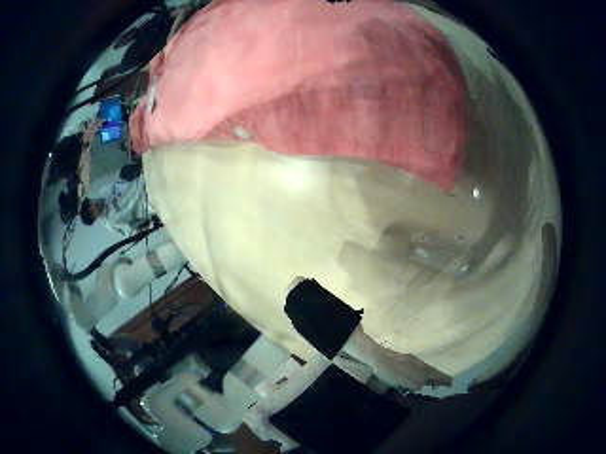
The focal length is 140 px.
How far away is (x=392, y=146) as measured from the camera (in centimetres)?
6.1

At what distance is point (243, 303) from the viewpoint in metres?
0.24

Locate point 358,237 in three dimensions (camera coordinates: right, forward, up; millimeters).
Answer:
(40, 90, -10)

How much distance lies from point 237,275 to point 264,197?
0.15 m

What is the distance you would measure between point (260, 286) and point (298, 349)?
0.17 meters

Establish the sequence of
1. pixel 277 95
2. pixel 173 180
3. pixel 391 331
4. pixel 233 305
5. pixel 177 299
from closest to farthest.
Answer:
pixel 277 95
pixel 391 331
pixel 173 180
pixel 233 305
pixel 177 299

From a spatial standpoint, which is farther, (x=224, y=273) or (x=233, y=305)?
(x=233, y=305)

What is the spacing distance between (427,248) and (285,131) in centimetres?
12.1

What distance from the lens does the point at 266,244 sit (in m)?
0.14

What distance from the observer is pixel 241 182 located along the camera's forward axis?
12.4 cm

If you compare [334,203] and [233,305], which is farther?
[233,305]

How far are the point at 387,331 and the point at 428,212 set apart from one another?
0.13 metres

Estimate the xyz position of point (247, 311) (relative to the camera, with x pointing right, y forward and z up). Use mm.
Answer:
(-105, 253, -181)

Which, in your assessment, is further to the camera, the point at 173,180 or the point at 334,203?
the point at 173,180

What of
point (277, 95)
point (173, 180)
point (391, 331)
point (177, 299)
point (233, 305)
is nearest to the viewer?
point (277, 95)

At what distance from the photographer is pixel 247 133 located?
101mm

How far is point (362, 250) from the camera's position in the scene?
0.09 metres

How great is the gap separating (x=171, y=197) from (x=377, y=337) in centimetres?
44.3

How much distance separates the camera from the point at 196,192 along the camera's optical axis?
0.18 m

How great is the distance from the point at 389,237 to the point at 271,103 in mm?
121

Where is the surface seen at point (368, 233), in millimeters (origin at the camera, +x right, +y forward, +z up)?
(45, 86, -7)

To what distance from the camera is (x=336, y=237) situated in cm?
9.9

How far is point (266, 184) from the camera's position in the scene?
0.364 ft
